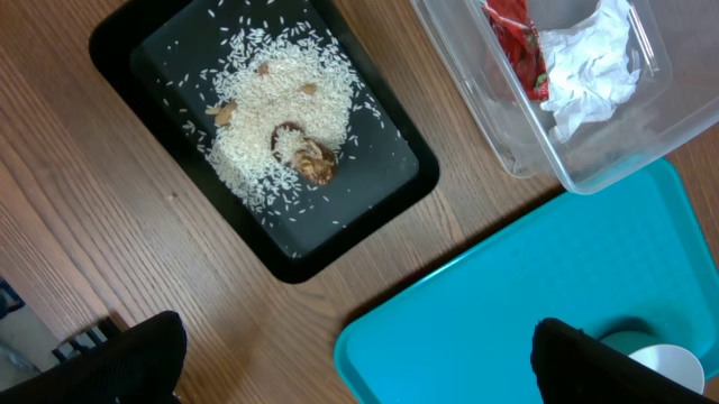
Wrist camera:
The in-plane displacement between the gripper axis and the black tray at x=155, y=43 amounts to 18.3 cm left and 5.9 cm up.
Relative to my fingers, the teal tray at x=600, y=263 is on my right.
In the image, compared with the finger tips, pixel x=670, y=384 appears lower.
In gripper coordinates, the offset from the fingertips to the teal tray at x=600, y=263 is 26.8 cm right, 16.7 cm down and 26.5 cm forward.
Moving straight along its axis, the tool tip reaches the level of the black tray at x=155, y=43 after 27.9 cm.
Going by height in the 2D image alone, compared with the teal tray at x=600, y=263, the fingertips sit lower.
